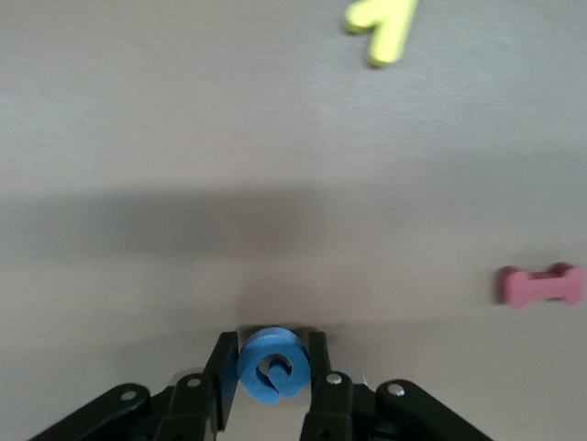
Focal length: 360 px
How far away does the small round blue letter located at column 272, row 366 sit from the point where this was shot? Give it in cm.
14.5 centimetres

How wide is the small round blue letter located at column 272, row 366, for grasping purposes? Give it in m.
0.029 metres

